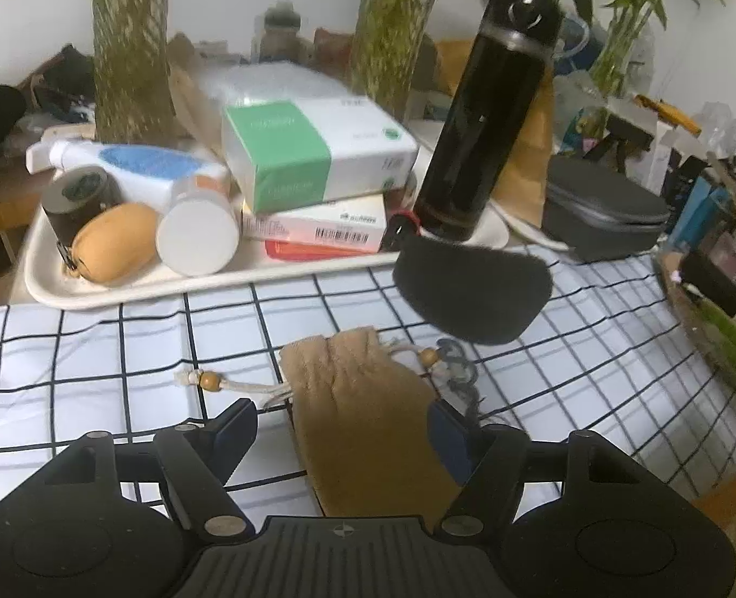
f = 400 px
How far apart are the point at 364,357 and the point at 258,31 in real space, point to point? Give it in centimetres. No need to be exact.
around 69 cm

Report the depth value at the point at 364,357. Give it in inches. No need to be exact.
around 9 in

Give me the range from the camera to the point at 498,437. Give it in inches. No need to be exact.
around 4 in

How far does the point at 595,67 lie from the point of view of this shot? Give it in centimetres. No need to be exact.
around 54 cm

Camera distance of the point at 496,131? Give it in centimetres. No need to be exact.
around 30 cm

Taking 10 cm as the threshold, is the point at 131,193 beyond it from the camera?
yes

